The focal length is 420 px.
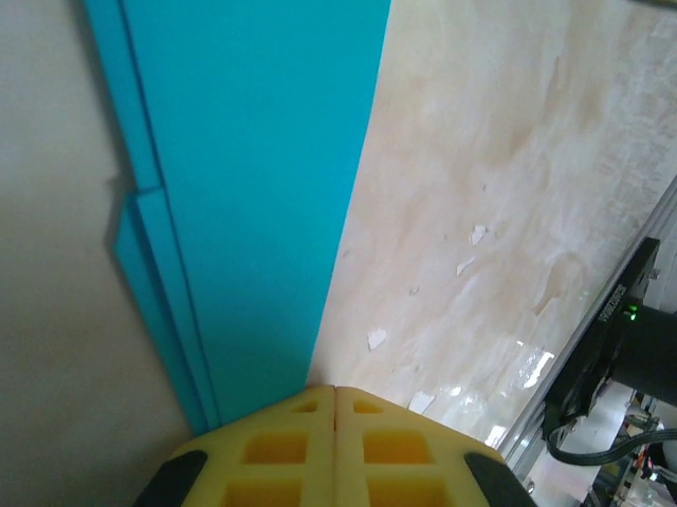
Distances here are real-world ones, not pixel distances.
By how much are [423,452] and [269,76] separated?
64 millimetres

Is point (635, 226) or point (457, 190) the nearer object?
point (457, 190)

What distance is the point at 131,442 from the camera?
6.4 centimetres

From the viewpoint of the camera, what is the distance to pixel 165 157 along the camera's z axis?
2.10 inches

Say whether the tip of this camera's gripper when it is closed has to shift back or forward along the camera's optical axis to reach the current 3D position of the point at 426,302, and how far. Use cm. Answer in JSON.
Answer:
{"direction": "forward", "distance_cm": 2.2}

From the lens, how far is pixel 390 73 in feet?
0.26

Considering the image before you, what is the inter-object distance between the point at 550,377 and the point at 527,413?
34mm

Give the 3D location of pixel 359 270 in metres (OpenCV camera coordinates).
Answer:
(0.006, 0.003, 0.090)

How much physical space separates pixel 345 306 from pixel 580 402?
28.1cm

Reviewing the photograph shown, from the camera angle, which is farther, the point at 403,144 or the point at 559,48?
the point at 559,48

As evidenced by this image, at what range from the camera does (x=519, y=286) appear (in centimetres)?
16.4

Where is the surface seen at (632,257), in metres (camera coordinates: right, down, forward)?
(0.243, 0.000, 0.332)

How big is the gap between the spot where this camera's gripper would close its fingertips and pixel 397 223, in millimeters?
44

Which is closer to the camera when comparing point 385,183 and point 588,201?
point 385,183

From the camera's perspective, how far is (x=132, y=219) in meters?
0.05

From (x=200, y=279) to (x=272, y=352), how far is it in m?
0.02

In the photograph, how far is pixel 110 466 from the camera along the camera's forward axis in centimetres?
6.2

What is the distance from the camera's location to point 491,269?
14.0cm

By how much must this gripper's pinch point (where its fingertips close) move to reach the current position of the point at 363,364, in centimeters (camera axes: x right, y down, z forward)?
(0.7, -0.8, 0.8)

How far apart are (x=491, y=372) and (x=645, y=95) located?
169 mm

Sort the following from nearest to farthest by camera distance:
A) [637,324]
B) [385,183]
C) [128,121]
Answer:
[128,121] < [385,183] < [637,324]

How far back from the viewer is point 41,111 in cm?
4.4

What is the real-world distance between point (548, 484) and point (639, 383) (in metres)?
0.13

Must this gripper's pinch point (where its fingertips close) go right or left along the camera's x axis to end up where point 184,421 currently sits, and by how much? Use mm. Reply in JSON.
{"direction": "left", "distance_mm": 26}

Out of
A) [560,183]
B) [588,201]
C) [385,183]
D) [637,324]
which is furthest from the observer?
[637,324]

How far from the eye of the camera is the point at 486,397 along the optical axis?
17.6 cm

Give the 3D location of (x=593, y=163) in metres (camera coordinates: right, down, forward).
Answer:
(0.118, -0.042, 0.185)
